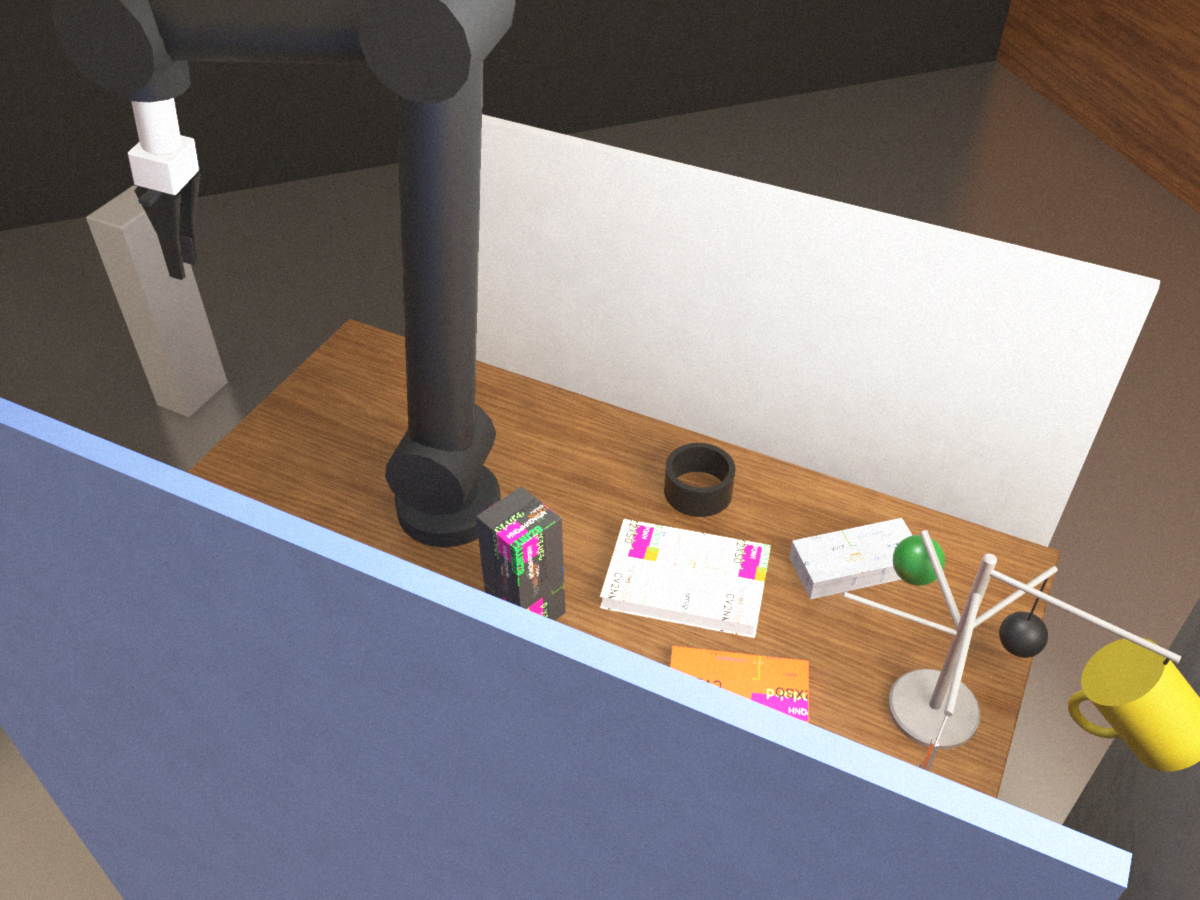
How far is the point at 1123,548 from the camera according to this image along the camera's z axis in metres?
2.547

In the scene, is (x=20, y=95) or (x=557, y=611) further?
(x=20, y=95)

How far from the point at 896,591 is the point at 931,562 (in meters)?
0.200

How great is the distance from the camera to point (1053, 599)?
1.047m

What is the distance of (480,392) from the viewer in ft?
5.441

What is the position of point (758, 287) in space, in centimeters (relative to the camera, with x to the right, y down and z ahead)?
(24.8, -25.4, 173.5)

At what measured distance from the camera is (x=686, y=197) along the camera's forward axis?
1687 millimetres

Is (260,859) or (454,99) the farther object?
(260,859)

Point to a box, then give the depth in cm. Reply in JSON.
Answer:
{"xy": [523, 554], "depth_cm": 122.6}

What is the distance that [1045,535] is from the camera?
5.887ft

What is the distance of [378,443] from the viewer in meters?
1.581

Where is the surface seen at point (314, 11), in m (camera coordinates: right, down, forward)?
(-0.256, -0.393, 0.994)

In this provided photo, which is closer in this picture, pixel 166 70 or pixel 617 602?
pixel 166 70

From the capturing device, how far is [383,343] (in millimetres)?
1742

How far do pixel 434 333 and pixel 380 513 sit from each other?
0.359 meters

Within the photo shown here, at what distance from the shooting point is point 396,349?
173.1cm

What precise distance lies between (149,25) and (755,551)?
0.891m

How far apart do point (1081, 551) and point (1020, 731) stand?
1.764ft
